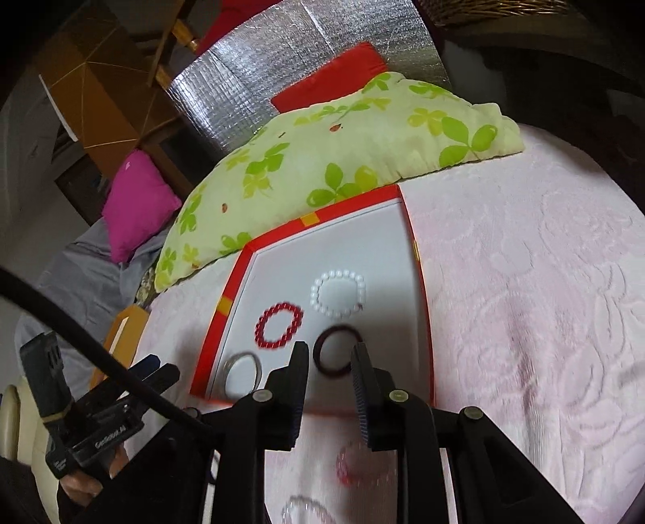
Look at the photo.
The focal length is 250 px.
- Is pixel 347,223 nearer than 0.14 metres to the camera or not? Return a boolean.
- False
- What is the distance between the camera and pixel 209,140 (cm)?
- About 87 centimetres.
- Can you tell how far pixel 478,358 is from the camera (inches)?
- 6 inches from the camera.
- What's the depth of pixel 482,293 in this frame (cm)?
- Looks like 19 centimetres.
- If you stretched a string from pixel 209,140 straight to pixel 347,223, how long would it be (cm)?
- The distance is about 94 centimetres.
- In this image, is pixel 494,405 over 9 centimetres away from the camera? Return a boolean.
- True
